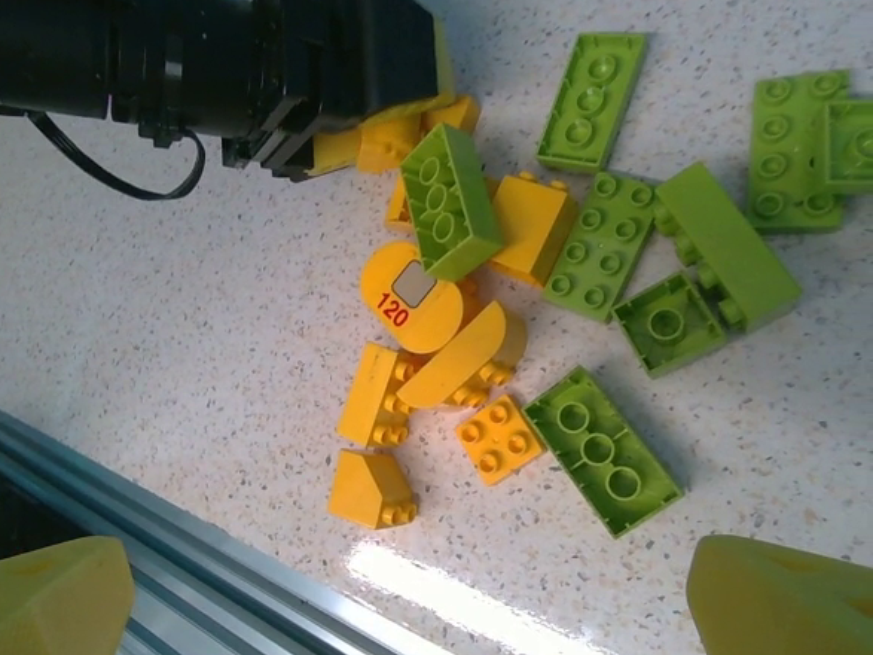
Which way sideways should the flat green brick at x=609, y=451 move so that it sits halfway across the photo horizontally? left
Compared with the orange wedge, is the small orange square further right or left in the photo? right
